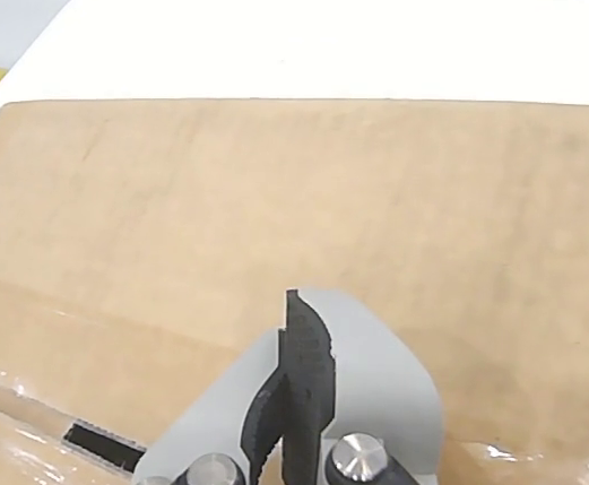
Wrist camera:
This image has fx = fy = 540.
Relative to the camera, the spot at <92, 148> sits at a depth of 8.3in.
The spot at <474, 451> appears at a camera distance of 4.1in.
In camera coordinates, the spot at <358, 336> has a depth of 4.0in.
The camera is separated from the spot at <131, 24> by 23.7in.
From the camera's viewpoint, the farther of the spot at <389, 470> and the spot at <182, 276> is the spot at <182, 276>.
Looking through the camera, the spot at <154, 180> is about 7.4in away.
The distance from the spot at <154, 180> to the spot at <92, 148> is 1.6in.
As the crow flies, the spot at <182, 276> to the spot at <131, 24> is 20.5in.
